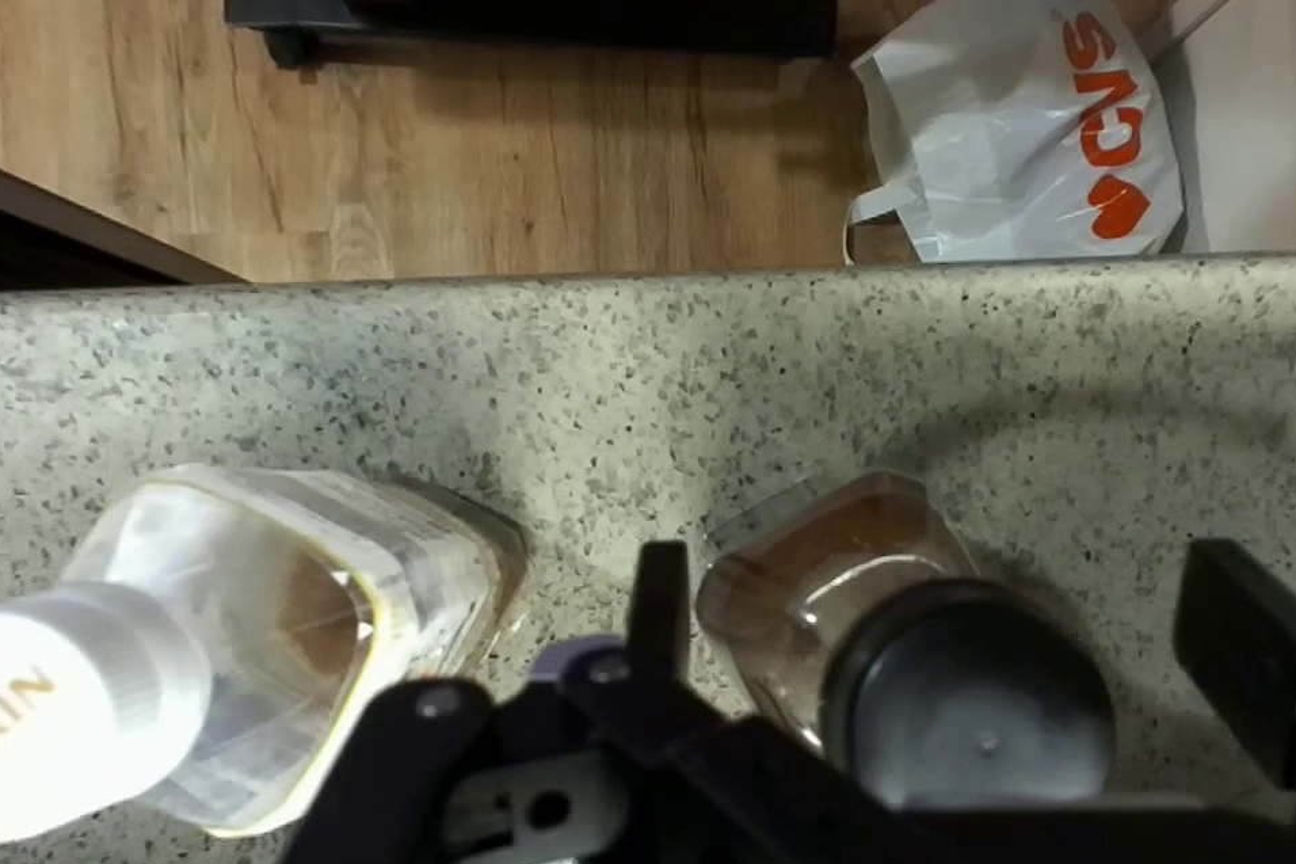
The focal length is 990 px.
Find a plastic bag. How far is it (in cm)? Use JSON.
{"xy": [1014, 103], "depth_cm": 99.5}
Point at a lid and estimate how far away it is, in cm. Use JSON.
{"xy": [50, 686], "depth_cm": 12.5}
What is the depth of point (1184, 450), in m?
0.36
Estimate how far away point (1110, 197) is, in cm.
100.1
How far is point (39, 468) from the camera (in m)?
0.33
